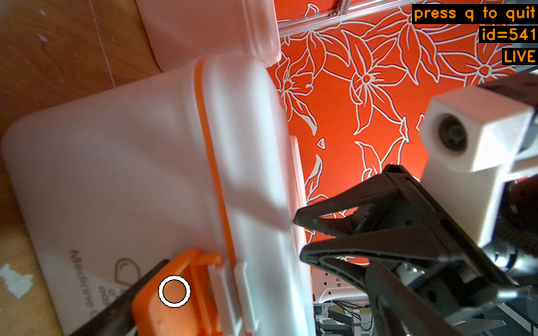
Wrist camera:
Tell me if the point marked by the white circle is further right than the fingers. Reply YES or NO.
NO
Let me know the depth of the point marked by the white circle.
Looks like 7.5cm.
